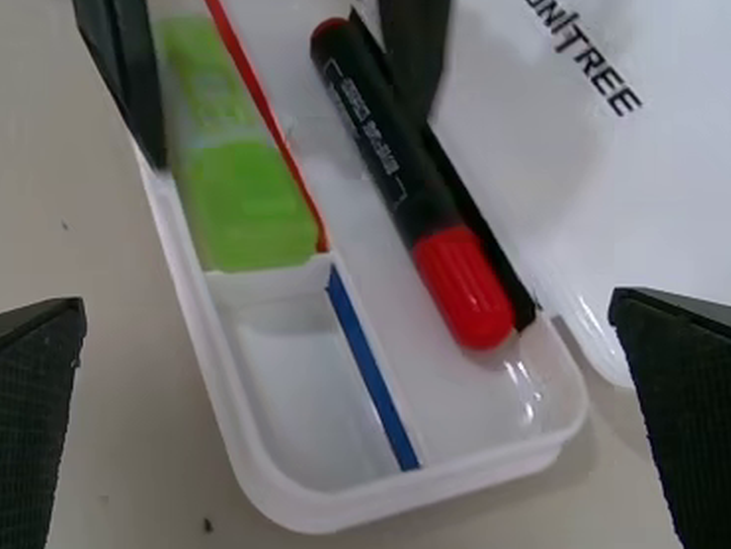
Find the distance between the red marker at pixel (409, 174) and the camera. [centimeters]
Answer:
I'd say 21.7 cm.
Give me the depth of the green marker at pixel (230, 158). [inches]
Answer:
I'd estimate 7.8 in.
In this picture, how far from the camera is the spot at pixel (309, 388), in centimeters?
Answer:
Looks like 18.6 cm.
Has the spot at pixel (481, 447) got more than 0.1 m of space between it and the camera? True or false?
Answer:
true
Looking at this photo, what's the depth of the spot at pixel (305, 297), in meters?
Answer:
0.200 m.
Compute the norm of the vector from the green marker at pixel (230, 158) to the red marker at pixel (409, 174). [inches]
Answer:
Close to 2.0 in.
